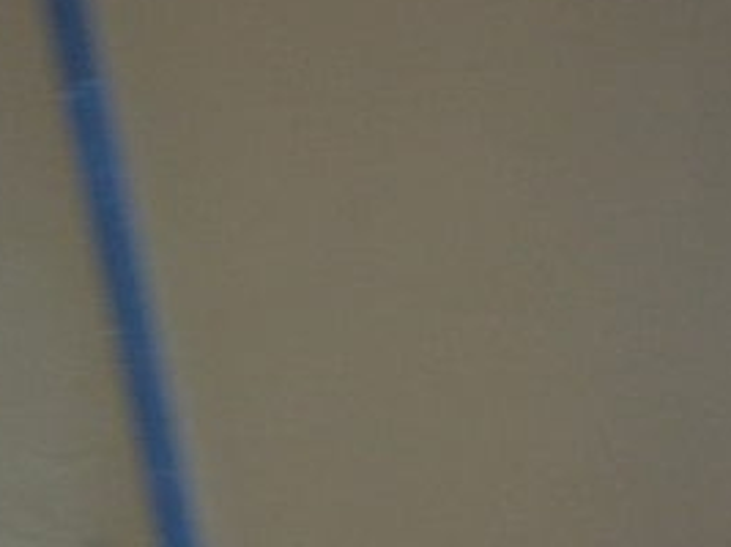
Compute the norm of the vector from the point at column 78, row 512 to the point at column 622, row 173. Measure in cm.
14.8 cm
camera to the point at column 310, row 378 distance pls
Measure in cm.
29.3 cm
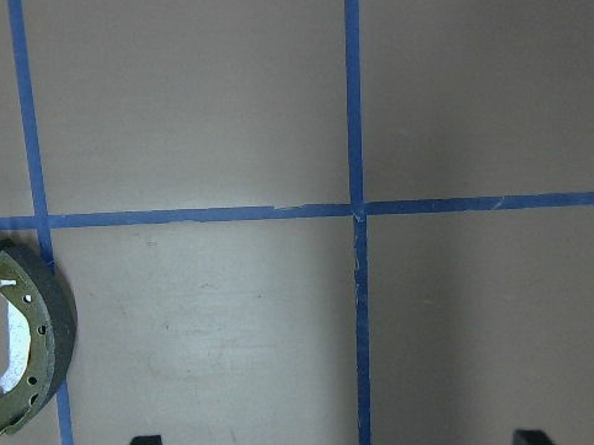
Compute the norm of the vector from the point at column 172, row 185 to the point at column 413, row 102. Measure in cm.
18.6 cm
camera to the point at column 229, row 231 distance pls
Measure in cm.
42.9 cm
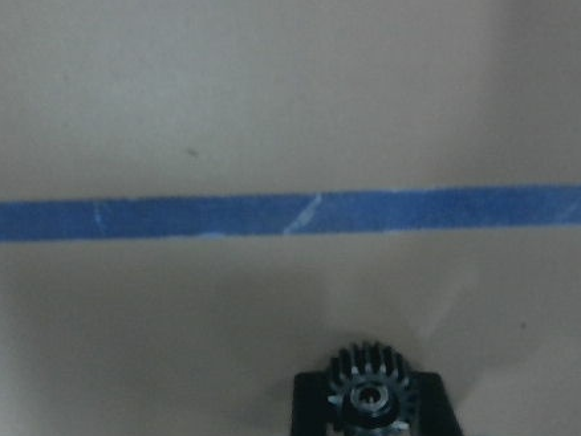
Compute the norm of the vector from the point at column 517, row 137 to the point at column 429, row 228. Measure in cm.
2.9 cm
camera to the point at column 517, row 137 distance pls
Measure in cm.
13.4 cm
